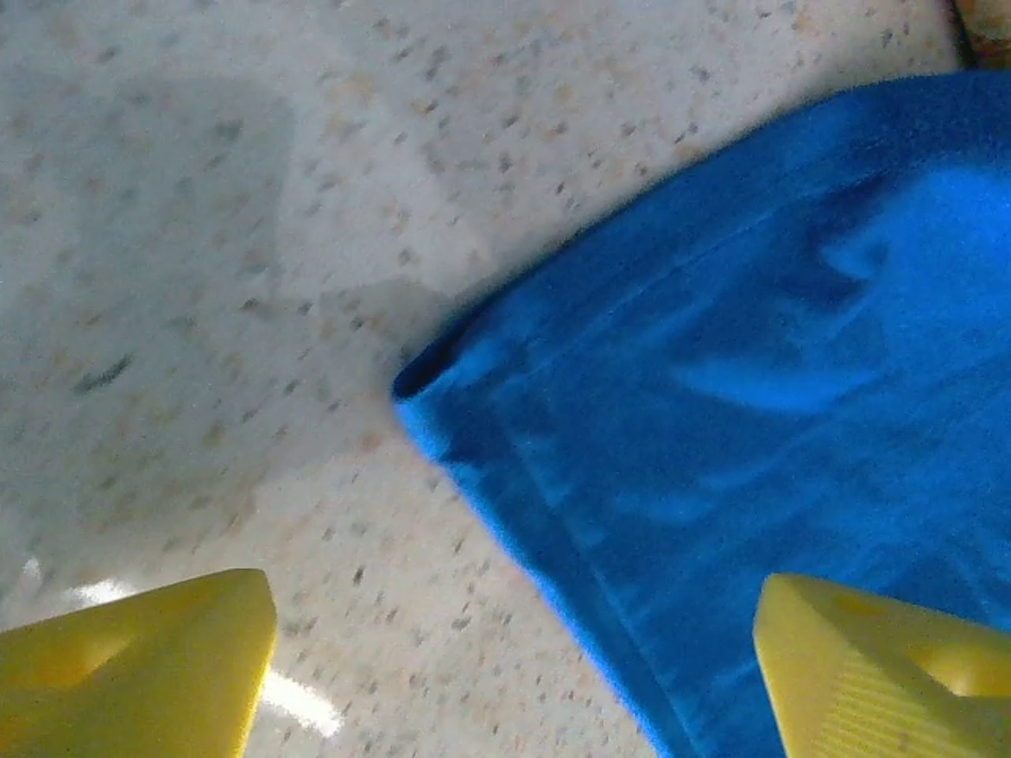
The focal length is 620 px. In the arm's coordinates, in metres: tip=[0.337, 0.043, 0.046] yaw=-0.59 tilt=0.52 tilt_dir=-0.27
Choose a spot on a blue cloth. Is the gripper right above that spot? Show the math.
Blue cloth: pixel (749, 382)
Where the gripper would land: (432, 502)
Error right in the image ≈ 0.081 m
Error up in the image ≈ 0.014 m
Image right, in the arm's axes = (cos(yaw), sin(yaw)) = (cos(-0.59), sin(-0.59)) = (0.831, -0.556)
Image up, in the arm's axes = (-sin(yaw), cos(yaw)) = (0.556, 0.831)
Move = error right × image right + error up × image up = 0.081 × (0.831, -0.556) + 0.014 × (0.556, 0.831) = (0.075, -0.033) m
Goal = tip + move = (0.337, 0.043) + (0.075, -0.033) = (0.412, 0.010) m
Length of the move = √(0.075² + (-0.033)²) = 0.082 m
Lined up (within 0.02 m)? 0.082 ≥ 0.02, so no
